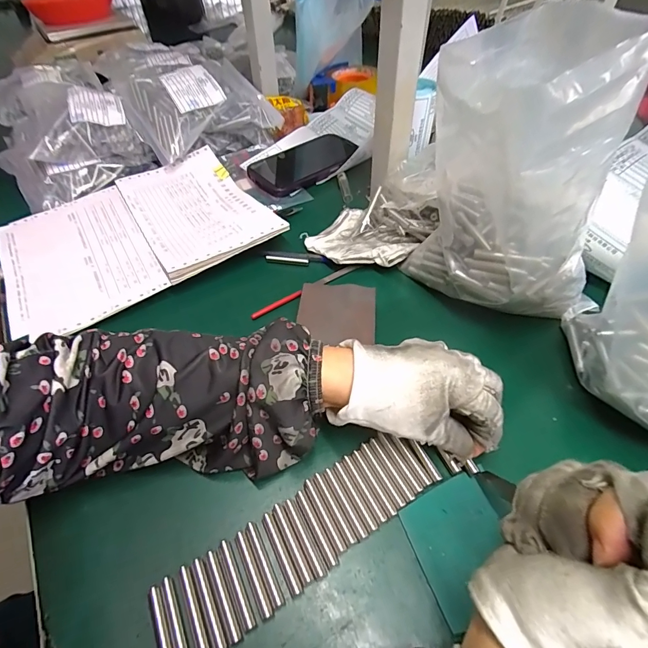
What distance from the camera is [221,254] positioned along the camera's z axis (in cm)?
40.4

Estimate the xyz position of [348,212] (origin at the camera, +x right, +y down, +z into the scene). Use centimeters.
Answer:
(3.0, -13.9, 48.3)

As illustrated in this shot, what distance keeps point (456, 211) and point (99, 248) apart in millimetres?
403

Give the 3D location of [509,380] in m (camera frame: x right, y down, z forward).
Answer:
(0.188, 0.057, 0.410)

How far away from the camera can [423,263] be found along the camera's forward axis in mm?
390

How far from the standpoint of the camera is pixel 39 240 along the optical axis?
46.9 centimetres

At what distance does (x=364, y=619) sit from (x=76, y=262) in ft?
1.477

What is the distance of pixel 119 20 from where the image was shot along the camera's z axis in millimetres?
989

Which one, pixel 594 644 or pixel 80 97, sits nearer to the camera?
pixel 594 644

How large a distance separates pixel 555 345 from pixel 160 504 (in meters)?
0.367

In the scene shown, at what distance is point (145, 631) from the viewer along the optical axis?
22.0 cm

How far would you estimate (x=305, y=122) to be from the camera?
0.625 meters

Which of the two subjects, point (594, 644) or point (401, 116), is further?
point (401, 116)

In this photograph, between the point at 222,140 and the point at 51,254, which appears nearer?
the point at 51,254

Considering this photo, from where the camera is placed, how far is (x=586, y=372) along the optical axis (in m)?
0.318

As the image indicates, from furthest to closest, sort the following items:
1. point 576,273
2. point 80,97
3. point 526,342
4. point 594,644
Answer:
1. point 80,97
2. point 526,342
3. point 576,273
4. point 594,644

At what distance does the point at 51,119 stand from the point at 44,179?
8.2 cm

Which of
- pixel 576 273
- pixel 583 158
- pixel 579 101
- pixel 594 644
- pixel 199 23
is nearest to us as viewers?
pixel 594 644

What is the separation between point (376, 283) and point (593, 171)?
20.4 cm

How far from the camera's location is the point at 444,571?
238 mm

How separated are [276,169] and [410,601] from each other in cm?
60.5

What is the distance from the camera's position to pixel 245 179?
56.1 centimetres

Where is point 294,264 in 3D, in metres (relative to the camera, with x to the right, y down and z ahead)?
(-0.034, -0.067, 0.429)
